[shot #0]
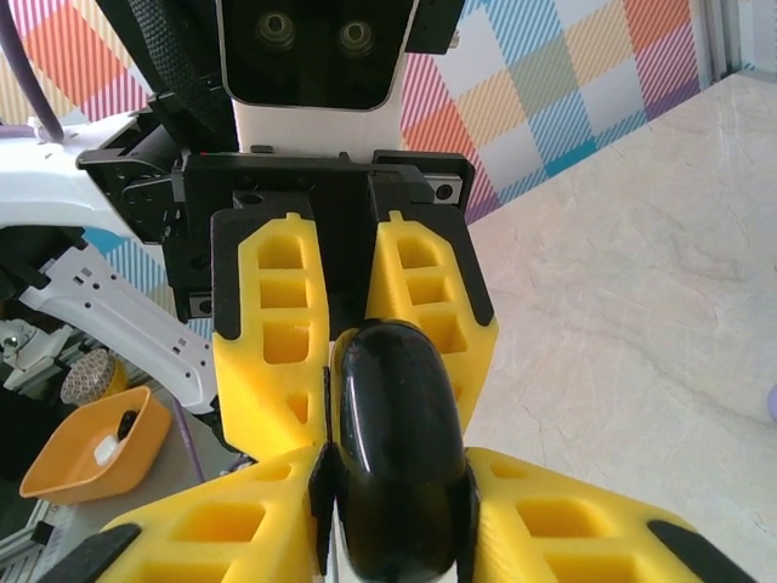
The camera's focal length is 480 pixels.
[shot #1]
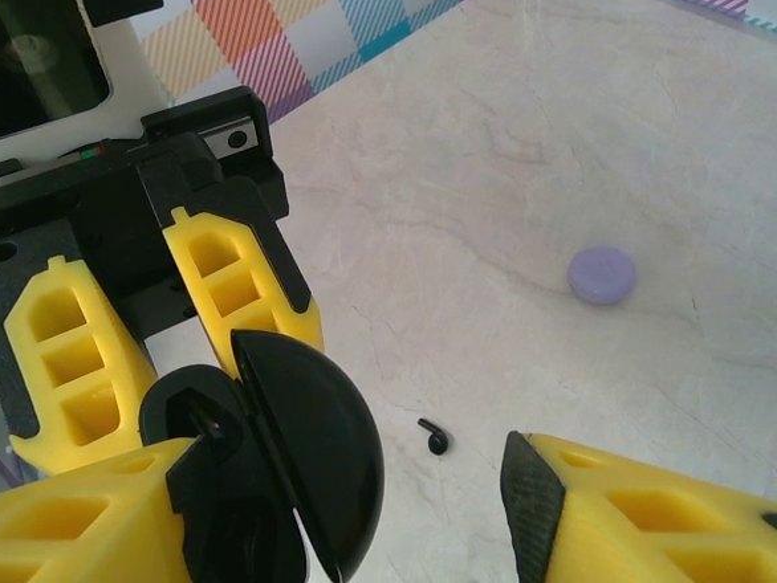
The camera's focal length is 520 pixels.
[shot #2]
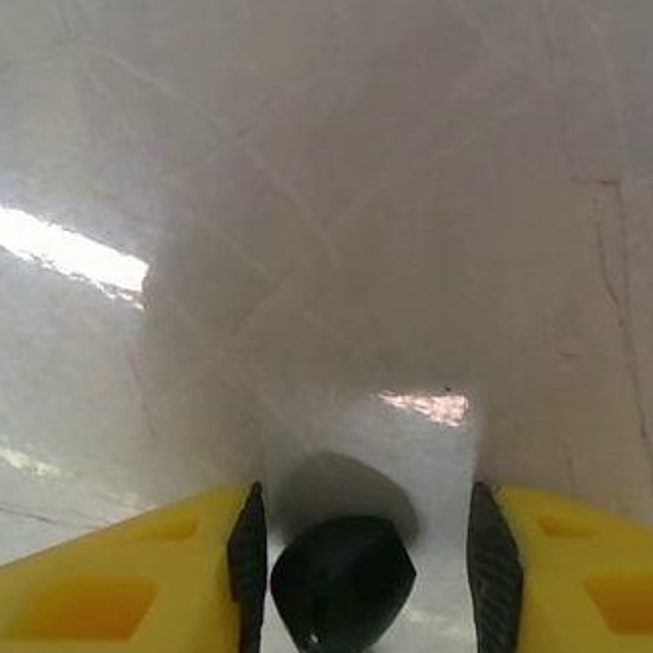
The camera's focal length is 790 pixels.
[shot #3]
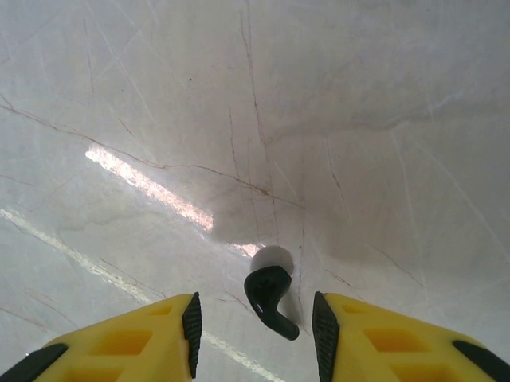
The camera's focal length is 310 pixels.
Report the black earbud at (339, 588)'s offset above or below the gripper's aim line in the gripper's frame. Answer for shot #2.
1mm down
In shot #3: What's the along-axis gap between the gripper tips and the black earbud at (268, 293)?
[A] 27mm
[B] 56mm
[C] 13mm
[C]
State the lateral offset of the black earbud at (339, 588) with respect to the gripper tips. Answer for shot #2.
3mm to the left
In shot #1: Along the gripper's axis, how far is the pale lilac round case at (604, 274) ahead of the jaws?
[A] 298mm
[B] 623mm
[A]
